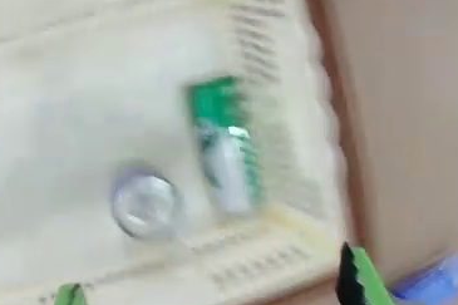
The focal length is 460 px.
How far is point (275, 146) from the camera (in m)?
0.390
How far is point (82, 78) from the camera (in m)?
0.435
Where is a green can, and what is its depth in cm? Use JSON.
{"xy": [220, 143], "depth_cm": 41.9}
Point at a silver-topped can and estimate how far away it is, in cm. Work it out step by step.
Position in the image: (143, 201)
Opposite edges: (145, 171), (145, 239)
Size in the image = 239 − 171 = 68 px
Actual size ≈ 5.0 cm
Depth = focal length × actual size ÷ size in the image = 460 × 5.0 ÷ 68 = 33.8 cm
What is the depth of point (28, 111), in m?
0.428
